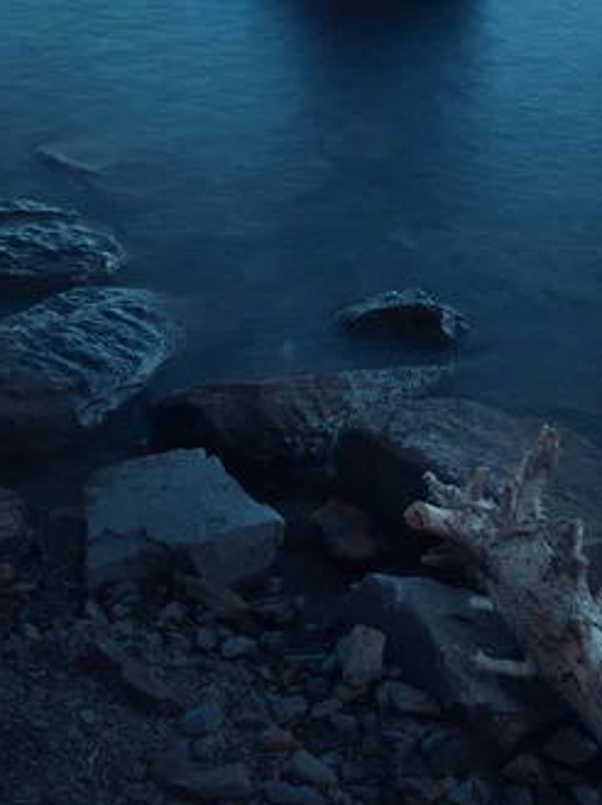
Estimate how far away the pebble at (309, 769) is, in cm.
753.1
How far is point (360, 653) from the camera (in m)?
8.24
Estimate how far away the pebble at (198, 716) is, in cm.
772.3
